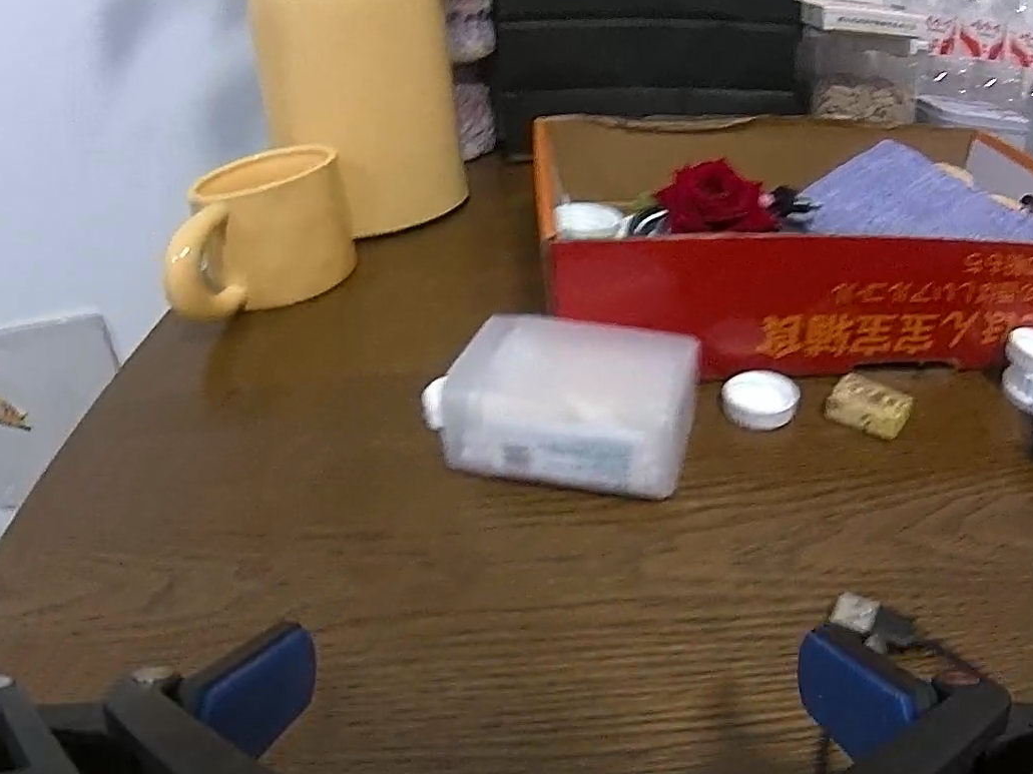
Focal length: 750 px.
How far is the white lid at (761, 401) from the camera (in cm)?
30.4
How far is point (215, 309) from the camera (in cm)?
37.9
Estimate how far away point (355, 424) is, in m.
0.314
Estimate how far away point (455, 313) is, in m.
0.387
